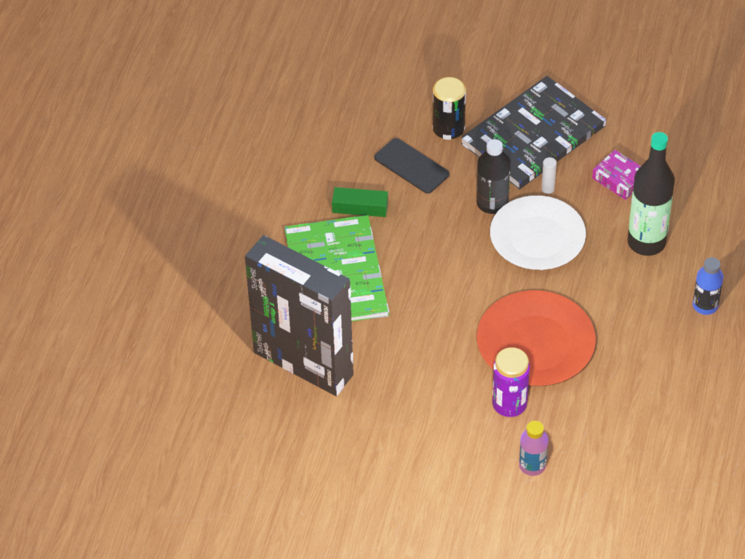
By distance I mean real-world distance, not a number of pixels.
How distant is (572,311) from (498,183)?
11.71 inches

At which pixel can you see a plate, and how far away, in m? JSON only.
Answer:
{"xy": [538, 334], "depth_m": 4.346}

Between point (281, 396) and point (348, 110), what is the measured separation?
2.373 ft

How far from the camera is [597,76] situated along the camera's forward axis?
4.76 meters

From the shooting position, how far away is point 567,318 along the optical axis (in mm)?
4360

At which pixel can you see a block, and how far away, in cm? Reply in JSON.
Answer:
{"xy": [360, 201], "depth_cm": 451.5}

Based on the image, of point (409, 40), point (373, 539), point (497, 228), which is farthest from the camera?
point (409, 40)

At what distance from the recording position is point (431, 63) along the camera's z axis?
4787 millimetres

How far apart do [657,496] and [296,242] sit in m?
0.88

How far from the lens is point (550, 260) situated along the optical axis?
444.8 cm

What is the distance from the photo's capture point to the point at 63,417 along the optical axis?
4.25 m

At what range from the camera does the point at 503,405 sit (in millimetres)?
4205

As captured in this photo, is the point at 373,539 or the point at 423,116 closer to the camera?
the point at 373,539

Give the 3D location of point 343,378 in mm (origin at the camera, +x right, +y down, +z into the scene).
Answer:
(-53, 183, 4260)

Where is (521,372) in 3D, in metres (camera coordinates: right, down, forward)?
(0.267, 0.167, 4.130)

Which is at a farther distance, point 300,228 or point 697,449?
point 300,228

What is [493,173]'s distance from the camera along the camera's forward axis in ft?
14.57

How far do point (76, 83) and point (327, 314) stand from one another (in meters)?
0.99

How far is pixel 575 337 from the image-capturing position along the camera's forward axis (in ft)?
14.22
